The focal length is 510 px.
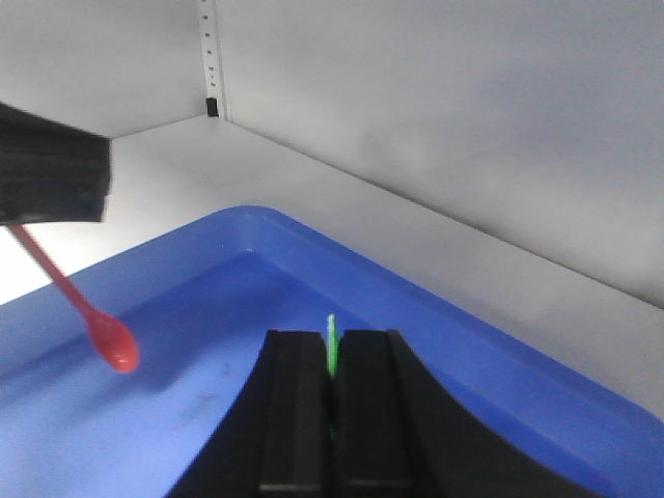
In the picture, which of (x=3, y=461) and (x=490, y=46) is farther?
(x=490, y=46)

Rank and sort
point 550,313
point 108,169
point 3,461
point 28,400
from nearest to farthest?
point 108,169 → point 3,461 → point 28,400 → point 550,313

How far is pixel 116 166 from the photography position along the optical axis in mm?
533

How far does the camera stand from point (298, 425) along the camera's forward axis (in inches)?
3.29

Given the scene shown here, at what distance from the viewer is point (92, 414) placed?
0.267m

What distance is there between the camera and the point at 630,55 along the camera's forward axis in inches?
12.18

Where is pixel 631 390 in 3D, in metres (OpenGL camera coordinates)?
(0.171, -0.091, -0.295)

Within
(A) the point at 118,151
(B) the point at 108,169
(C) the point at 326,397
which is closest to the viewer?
(C) the point at 326,397

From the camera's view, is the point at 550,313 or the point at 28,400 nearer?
the point at 28,400

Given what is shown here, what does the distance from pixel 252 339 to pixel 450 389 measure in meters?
0.120

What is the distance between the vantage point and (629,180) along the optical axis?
13.17 inches

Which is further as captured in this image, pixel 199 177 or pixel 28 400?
pixel 199 177

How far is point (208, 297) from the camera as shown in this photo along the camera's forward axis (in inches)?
13.65

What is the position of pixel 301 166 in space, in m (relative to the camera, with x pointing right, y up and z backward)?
(-0.032, 0.069, -0.540)

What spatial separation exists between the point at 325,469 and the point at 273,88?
52.2 cm

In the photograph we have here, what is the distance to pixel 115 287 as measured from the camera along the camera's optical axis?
1.052 ft

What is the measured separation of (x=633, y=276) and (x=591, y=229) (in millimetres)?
41

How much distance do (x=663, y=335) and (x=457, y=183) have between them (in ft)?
0.595

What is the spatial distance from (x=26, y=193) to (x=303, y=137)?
40.7 cm

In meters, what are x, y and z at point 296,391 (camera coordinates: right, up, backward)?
(-0.006, -0.029, -0.093)

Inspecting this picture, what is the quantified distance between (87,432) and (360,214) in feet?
0.900

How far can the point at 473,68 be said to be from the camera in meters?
0.384

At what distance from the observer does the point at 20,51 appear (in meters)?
0.474
